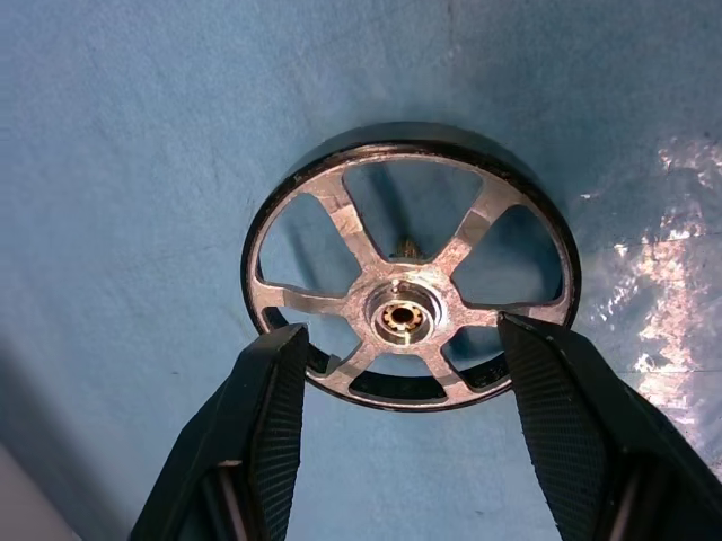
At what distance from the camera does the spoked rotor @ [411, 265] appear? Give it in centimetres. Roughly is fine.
11 centimeters
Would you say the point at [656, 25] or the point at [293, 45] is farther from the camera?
the point at [293, 45]
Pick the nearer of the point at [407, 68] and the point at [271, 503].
the point at [271, 503]
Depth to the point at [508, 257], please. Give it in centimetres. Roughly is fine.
12 centimeters
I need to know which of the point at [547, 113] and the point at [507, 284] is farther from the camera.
the point at [507, 284]
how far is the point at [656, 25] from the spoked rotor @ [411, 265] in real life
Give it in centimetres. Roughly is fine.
7 centimeters
